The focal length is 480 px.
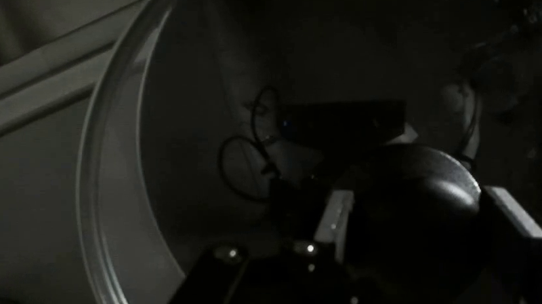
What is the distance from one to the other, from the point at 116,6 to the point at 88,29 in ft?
0.637

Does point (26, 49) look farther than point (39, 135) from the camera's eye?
Yes

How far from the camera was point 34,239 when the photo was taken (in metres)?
0.380

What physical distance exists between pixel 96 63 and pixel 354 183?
0.259 m

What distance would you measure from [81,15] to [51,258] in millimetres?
281

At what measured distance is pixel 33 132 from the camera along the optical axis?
0.372 meters

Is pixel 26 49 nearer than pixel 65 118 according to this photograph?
No

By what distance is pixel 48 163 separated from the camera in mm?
373

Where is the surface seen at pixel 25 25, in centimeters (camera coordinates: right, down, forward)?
(-25.8, -13.4, 54.8)

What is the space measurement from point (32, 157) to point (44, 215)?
1.73 inches

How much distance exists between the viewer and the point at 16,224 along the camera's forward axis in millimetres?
381

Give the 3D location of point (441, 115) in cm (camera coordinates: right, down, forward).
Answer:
(7.3, -1.6, 19.9)

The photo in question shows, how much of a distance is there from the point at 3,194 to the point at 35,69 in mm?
96

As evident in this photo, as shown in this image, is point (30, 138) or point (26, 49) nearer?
point (30, 138)

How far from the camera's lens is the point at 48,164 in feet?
1.224

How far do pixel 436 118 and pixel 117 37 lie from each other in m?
0.246

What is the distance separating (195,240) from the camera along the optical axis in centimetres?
22.2

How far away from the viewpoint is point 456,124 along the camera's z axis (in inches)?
7.81

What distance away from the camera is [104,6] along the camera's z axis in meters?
0.540

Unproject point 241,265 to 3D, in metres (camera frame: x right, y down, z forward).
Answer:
(-0.007, 0.027, 0.116)

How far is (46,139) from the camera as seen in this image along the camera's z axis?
372mm
